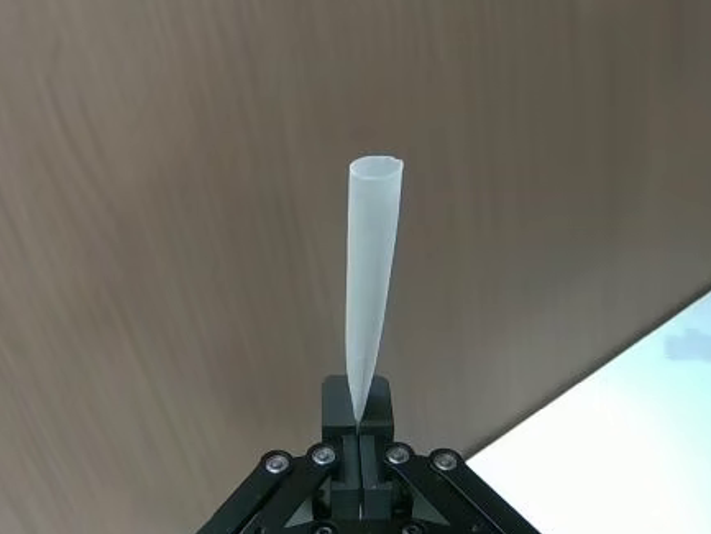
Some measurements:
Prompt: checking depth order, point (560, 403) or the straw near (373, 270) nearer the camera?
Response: The straw near (373, 270).

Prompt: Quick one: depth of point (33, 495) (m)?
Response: ~0.342 metres.

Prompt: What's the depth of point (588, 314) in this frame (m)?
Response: ~0.583 metres.

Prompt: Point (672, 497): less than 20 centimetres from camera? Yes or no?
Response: No.

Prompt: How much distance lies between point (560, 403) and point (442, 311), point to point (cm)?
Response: ~17.9 centimetres.

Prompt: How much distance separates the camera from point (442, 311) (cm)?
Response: ~47.7 centimetres.

